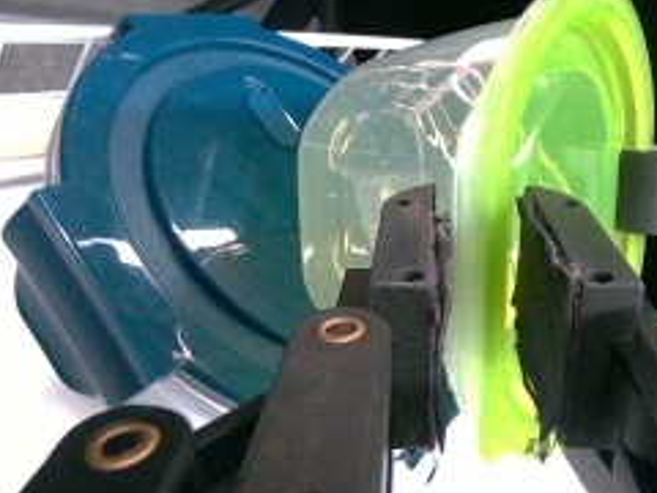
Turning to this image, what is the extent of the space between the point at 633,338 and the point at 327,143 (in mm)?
111

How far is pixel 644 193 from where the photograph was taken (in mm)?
157

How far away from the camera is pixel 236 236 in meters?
0.17

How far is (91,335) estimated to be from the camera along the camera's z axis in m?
0.14

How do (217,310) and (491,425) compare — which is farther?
(217,310)

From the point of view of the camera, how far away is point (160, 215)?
159 mm

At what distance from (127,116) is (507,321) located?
4.68 inches

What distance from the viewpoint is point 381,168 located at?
16.1 cm

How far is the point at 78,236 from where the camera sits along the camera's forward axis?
0.14m

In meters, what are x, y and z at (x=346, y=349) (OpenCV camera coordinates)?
(0.002, 0.011, 0.068)

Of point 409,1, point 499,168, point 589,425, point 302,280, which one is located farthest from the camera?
point 409,1

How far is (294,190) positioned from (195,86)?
0.04 m

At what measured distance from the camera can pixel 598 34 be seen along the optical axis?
0.14 m

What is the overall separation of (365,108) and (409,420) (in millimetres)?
103

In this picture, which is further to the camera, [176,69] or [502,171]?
[176,69]

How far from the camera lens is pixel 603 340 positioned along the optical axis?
0.233 ft

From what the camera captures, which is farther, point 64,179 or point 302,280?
point 302,280

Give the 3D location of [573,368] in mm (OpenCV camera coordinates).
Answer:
(32, 16, 73)

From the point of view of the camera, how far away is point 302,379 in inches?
2.50

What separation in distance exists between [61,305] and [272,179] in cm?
6.9

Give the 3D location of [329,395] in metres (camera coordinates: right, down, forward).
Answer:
(0.000, 0.015, 0.060)

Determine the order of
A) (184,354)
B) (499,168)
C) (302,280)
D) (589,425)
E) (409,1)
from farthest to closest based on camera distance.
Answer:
(409,1), (302,280), (184,354), (499,168), (589,425)
